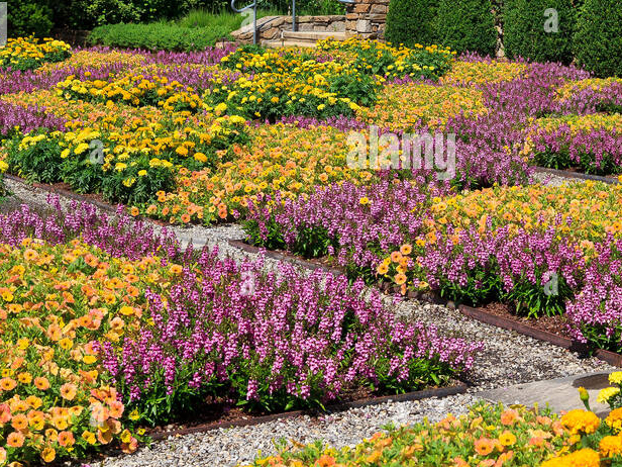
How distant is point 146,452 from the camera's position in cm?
421

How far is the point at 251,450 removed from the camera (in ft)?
13.7

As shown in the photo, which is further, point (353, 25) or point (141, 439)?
point (353, 25)

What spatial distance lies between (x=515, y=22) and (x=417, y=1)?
2322mm

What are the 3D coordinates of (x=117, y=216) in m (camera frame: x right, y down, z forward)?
(-1.32, -0.12, 7.32)

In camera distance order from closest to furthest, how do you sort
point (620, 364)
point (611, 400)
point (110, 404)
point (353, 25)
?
point (611, 400)
point (110, 404)
point (620, 364)
point (353, 25)

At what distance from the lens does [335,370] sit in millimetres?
4666

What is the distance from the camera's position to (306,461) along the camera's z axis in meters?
3.68

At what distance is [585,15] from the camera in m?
16.1

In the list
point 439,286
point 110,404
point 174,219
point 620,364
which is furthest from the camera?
point 174,219

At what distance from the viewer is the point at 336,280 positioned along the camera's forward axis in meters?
5.62

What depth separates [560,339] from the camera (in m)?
5.40

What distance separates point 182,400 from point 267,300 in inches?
31.4

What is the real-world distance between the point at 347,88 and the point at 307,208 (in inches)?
222

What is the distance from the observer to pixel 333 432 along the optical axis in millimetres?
4376

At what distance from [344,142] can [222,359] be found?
5.04m

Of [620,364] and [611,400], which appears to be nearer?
[611,400]

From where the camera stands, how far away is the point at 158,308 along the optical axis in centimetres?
499

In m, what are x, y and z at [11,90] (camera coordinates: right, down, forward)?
(-3.72, -1.79, 13.41)

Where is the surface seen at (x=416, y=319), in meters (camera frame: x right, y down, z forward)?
(0.54, 0.44, 5.38)

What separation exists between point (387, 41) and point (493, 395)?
15869 millimetres

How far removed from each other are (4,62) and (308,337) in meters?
12.8

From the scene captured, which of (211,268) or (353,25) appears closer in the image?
(211,268)
